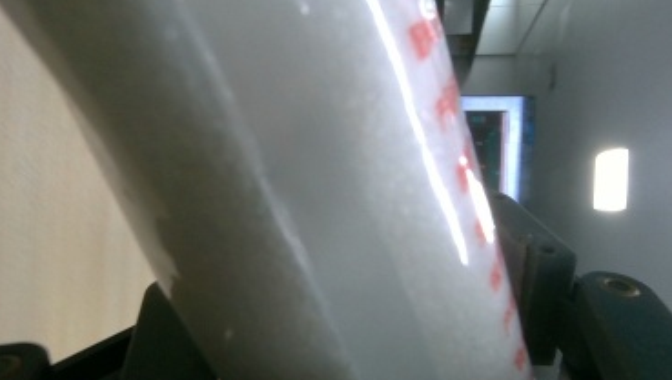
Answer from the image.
> Report the depth value at the spot at pixel (589,80). Give it in metres.
2.45
> Depth reading at the spot at pixel (483,119) (metres)?
2.83
> What distance separates the spot at pixel (219,17) from the camera (metres)?
0.04
> How far off is the spot at pixel (11,215) from whoever took this picture (metres)?
0.17
> Tell me: the spot at pixel (254,13) or the spot at pixel (512,133), which is nearer the camera?
spot at pixel (254,13)
